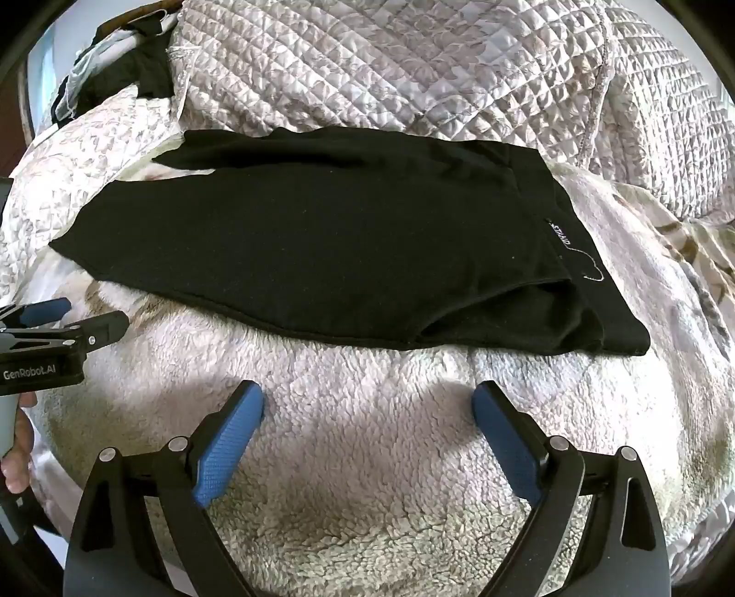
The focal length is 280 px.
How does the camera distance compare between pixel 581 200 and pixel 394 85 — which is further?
pixel 394 85

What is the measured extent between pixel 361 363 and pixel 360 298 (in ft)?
0.106

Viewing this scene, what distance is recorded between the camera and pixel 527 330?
0.115 meters

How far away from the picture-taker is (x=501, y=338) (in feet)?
0.370

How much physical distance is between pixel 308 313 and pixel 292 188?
0.141 meters

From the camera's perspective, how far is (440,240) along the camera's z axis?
0.164 m

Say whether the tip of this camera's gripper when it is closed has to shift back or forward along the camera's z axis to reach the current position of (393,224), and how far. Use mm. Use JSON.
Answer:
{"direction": "forward", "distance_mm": 48}

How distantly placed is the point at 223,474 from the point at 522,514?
0.341ft

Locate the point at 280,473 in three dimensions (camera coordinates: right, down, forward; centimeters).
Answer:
(-3.1, 6.0, 8.7)

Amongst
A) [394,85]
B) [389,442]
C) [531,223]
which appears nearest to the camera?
[389,442]

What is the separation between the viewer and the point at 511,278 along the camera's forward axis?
13.5 centimetres

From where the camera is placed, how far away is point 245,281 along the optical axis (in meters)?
0.144

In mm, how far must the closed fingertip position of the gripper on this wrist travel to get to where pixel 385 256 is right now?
70

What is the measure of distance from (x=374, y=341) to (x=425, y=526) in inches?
3.01

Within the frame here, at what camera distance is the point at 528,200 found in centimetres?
21.4

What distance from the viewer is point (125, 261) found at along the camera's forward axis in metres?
0.165

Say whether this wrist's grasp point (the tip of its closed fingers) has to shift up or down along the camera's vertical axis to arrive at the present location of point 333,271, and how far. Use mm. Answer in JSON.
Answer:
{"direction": "up", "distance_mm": 56}

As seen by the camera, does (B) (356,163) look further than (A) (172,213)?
Yes

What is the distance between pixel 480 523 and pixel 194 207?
0.955 ft

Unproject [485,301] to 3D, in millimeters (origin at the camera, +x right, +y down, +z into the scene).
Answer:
(57, -3, 127)

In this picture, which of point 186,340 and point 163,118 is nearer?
point 186,340

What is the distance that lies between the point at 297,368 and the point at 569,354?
5.33 inches

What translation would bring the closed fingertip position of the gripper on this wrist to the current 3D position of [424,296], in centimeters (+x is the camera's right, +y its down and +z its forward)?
(2.6, -4.2, 0.1)

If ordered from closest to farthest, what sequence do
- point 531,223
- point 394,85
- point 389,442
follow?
point 389,442 → point 531,223 → point 394,85

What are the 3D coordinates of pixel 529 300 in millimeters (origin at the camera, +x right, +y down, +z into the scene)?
(84, -4, 128)

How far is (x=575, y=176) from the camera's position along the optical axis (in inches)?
10.75

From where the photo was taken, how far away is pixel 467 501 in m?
0.078
